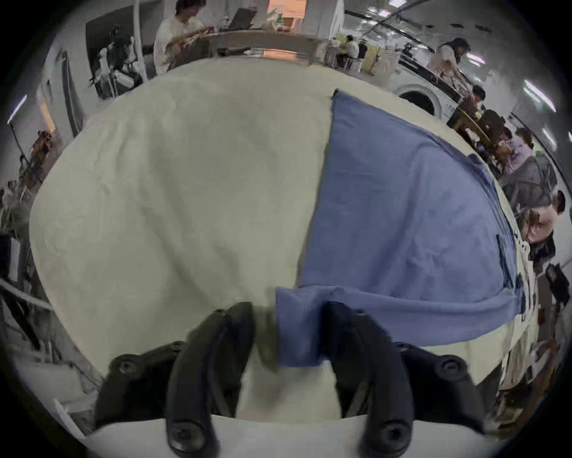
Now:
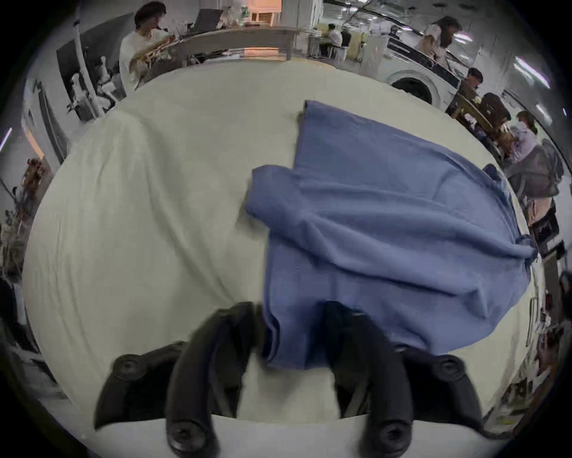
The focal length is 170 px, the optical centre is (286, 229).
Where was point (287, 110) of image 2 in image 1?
[320, 93]
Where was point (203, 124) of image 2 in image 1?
[266, 90]
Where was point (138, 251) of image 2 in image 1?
[230, 132]
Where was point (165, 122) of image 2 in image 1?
[232, 85]
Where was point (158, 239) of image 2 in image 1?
[249, 128]
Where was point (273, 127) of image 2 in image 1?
[314, 99]
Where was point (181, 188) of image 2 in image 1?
[262, 111]
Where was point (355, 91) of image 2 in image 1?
[365, 93]
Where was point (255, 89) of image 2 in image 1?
[295, 80]
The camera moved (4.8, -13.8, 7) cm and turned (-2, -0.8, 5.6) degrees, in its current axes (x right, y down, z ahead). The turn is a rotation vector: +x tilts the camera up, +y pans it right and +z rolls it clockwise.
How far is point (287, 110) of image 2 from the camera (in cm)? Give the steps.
Same point in image 1: (320, 93)
Lens distortion: too large to triangulate
Depth by eye: about 20.5 cm
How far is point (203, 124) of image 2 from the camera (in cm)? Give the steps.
Same point in image 1: (266, 90)
Lens distortion: too large to triangulate
Depth by eye: about 18.1 cm
